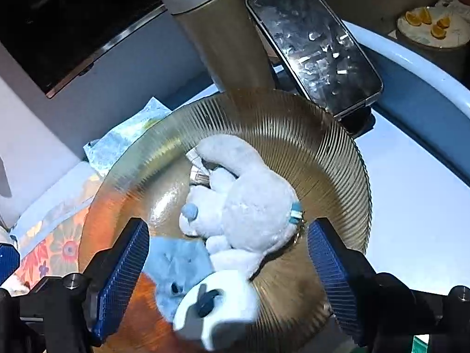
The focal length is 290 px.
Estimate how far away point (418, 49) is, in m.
0.55
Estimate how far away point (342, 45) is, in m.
0.26
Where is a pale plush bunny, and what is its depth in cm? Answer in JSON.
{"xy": [246, 204], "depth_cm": 22.7}
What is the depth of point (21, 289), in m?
0.31
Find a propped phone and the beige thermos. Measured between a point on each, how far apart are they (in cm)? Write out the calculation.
Propped phone: pixel (313, 46), depth ≈ 26.3 cm
Beige thermos: pixel (218, 27), depth ≈ 25.6 cm
Offset across the image ≈ 9.5 cm
Depth offset = 26.3 − 25.6 = 0.7 cm
Straight-line distance = √(offset across the image² + depth offset²) = √(9.5² + 0.7²) = 9.5 cm
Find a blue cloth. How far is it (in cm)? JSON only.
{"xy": [176, 265], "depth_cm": 24.7}
